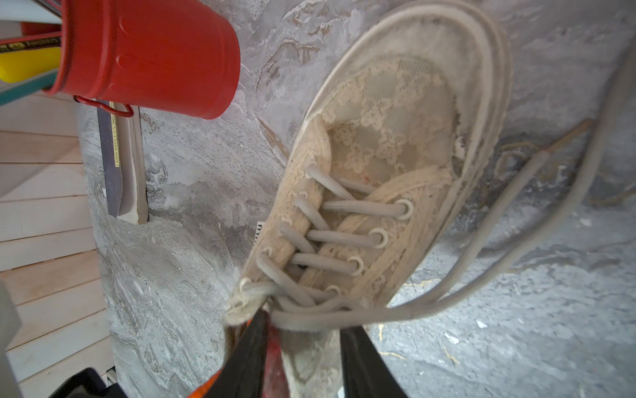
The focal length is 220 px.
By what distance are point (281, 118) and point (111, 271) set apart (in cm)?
49.8

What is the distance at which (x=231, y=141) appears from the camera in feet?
0.738

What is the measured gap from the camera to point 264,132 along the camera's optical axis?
7.90 inches

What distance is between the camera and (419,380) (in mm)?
153

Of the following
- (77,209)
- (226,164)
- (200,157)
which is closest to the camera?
(226,164)

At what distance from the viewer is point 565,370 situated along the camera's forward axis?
0.114 m

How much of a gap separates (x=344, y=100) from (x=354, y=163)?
0.112ft

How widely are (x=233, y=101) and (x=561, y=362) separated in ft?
0.924

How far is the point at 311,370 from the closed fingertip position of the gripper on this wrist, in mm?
20

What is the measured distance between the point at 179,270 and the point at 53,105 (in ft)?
1.516

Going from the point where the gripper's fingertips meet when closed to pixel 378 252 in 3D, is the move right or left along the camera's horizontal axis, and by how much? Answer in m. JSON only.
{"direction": "right", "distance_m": 0.032}

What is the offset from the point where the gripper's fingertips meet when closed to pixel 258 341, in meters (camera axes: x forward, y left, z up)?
(-0.018, 0.017, 0.004)

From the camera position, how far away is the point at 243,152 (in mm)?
217

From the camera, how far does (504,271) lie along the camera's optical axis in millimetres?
123

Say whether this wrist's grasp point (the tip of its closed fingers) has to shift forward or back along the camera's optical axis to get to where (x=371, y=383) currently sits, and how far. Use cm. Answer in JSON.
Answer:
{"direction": "back", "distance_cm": 3.4}

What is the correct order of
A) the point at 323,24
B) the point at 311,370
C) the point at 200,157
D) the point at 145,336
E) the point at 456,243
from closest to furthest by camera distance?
the point at 311,370 → the point at 456,243 → the point at 323,24 → the point at 200,157 → the point at 145,336

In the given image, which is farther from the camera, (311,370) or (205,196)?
(205,196)

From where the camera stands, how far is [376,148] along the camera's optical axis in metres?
0.125

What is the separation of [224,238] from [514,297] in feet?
0.787

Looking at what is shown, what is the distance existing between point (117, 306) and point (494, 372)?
600 millimetres

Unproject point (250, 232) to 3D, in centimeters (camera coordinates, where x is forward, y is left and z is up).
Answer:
(22.5, 5.6, -3.4)

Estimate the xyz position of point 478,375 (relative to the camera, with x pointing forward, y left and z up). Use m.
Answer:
(0.135, -0.105, -0.101)

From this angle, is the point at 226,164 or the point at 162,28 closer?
the point at 162,28

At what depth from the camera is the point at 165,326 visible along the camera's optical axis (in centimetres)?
34.7

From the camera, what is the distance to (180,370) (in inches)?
13.26

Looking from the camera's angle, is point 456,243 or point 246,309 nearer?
point 246,309

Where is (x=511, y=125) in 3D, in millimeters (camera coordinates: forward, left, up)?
(114, -107, 34)
